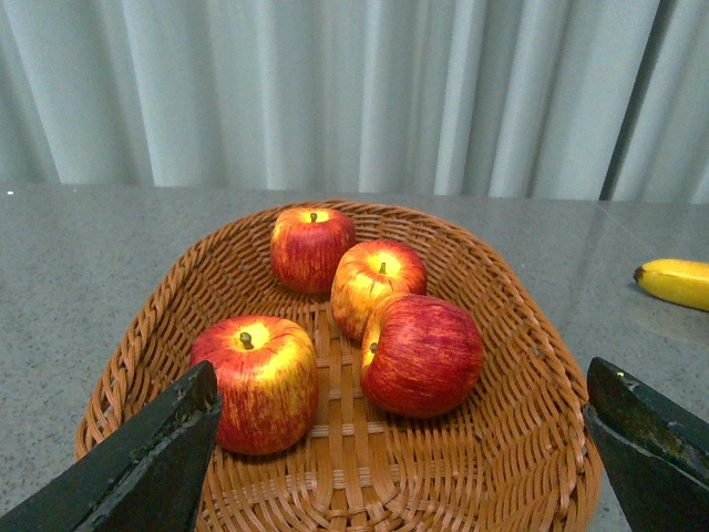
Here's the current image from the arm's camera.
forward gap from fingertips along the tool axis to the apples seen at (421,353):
101 millimetres
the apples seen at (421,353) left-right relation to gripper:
Right
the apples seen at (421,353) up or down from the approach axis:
Down
